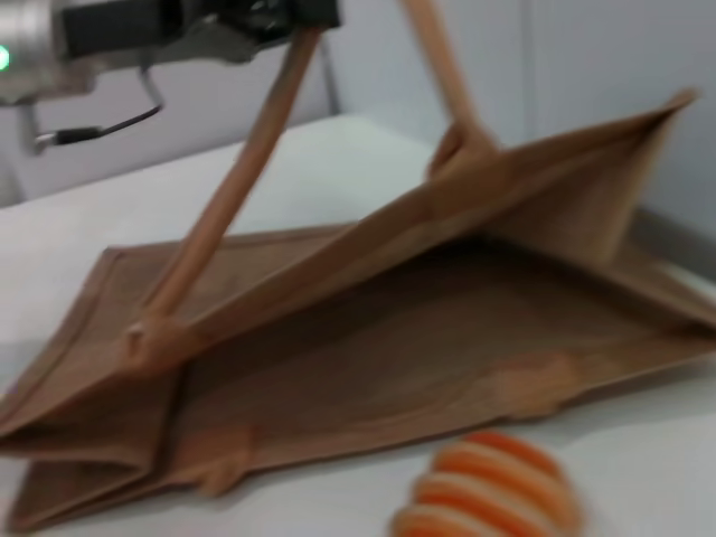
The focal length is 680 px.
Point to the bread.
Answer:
(492, 492)

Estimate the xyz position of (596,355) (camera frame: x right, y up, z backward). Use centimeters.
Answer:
(12.3, -4.5, -36.3)

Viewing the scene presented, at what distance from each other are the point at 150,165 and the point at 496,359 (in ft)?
1.97

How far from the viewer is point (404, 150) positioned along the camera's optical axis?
74.2 centimetres

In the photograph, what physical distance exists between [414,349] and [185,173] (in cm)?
48.7

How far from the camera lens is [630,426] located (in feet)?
1.07

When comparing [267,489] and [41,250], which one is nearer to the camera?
[267,489]

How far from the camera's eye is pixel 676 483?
0.962 ft

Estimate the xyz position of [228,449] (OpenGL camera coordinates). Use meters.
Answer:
(-0.070, -0.091, -0.346)

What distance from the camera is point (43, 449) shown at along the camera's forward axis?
342 mm

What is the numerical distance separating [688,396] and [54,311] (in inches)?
17.71

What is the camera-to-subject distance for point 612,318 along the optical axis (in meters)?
0.39

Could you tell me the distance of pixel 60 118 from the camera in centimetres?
79.4

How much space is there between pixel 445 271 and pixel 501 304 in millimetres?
58

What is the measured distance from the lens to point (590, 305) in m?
0.41

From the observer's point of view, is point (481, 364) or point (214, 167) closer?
point (481, 364)

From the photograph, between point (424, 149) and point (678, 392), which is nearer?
point (678, 392)

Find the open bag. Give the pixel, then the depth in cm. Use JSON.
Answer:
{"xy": [392, 337], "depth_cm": 41.0}

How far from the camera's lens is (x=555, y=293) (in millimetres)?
422
